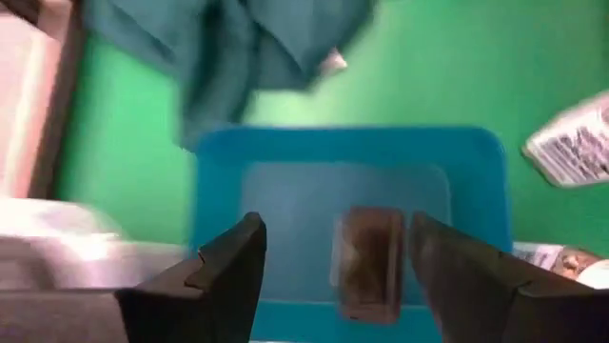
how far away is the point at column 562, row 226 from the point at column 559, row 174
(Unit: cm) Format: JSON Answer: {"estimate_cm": 4.2}
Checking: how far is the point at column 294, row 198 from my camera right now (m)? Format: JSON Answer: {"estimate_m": 0.249}
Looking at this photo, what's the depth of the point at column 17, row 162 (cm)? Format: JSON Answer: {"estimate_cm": 25.2}
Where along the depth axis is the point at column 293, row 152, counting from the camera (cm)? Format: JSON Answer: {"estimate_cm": 23.9}
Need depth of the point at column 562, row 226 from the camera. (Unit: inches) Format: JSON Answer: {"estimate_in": 9.2}
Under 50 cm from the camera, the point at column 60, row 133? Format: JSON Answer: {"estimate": true}
